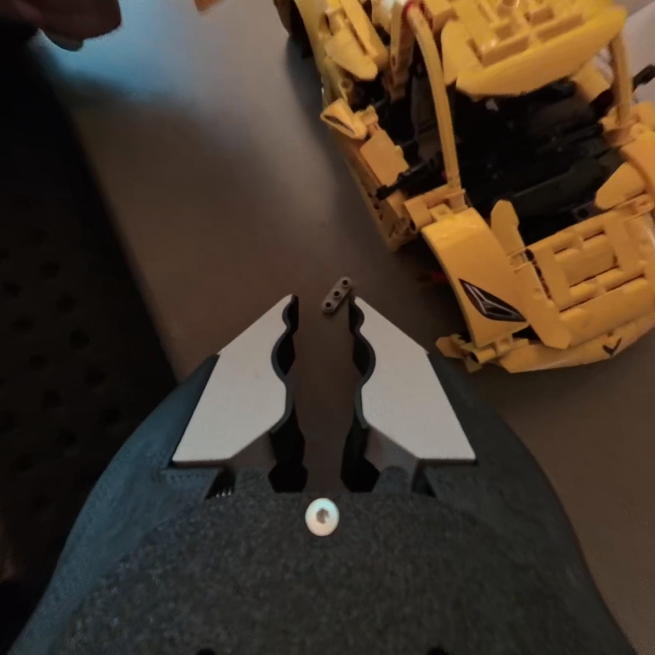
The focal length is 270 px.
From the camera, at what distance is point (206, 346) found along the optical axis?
0.16 meters

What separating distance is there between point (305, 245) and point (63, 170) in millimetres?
150

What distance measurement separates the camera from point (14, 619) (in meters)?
0.12

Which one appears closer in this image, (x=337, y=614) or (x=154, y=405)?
(x=337, y=614)

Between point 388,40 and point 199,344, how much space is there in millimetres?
181

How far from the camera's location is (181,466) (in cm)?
6.2

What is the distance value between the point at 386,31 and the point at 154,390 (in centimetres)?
20.2

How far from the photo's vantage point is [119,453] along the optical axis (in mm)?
64

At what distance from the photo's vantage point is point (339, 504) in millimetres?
51

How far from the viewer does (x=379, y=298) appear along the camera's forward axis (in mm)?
160

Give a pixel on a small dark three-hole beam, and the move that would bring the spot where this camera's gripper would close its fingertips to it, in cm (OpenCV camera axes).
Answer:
(336, 294), offset (0.6, -0.4, 0.7)

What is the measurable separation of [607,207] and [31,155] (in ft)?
0.98

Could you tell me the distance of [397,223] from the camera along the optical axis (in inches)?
5.37

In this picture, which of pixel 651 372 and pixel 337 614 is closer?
pixel 337 614

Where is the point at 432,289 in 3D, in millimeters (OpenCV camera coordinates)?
(61, -22, 159)

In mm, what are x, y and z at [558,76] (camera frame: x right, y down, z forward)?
(85, -93, 102)

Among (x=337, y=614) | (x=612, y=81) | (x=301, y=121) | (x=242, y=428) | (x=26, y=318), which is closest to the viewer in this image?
(x=337, y=614)

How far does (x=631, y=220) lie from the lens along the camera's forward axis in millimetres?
116
